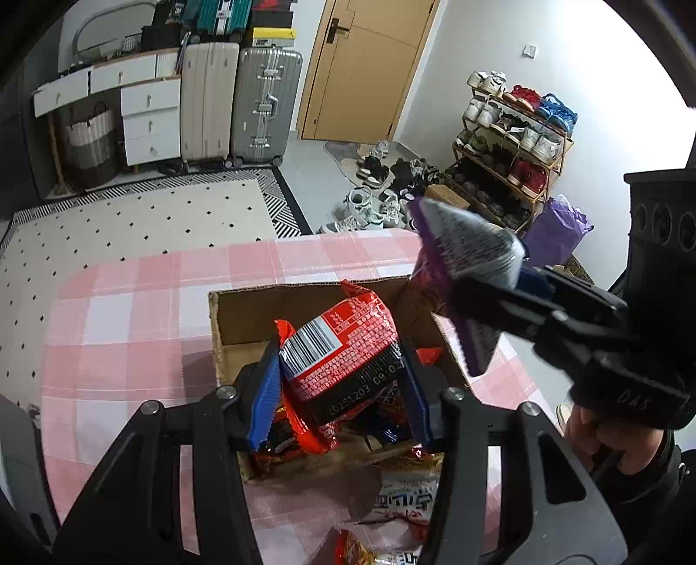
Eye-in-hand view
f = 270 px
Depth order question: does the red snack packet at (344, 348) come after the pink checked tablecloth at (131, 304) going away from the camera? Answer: No.
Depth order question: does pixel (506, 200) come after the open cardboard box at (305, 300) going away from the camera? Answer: Yes.
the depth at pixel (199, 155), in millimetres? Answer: 1561 mm.
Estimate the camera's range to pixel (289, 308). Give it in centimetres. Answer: 29.3 cm.
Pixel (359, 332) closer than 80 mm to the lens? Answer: No.
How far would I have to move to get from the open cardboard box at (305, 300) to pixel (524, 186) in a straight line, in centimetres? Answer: 175.5 cm.
